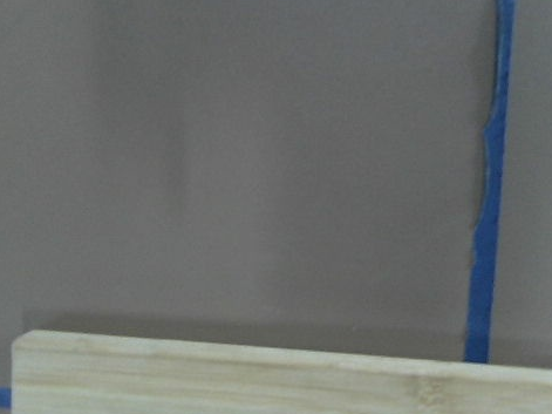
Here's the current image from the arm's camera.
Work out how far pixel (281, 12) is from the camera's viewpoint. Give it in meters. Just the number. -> 0.240
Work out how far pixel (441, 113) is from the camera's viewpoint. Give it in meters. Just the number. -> 0.235
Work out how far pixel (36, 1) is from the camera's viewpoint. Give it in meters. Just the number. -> 0.255
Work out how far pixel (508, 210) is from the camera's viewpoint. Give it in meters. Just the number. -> 0.236
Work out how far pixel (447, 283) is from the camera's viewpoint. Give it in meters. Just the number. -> 0.243
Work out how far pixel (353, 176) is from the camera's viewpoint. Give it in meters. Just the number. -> 0.243
